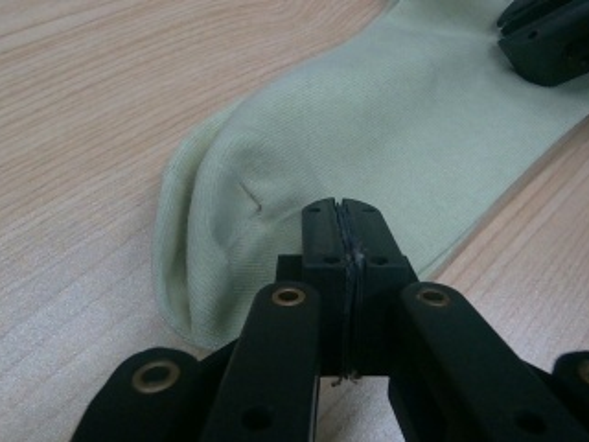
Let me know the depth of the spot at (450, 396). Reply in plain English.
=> Maybe 0.051 m.
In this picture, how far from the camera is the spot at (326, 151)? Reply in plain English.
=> Its depth is about 0.110 m.
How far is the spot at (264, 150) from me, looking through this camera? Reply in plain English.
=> Somewhere near 0.101 m.
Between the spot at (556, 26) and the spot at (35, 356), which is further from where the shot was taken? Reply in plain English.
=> I think the spot at (556, 26).
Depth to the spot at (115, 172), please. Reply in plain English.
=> Looks like 0.118 m.
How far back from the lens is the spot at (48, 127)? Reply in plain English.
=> About 0.122 m from the camera.
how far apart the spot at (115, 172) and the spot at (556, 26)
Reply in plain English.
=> Close to 0.147 m.
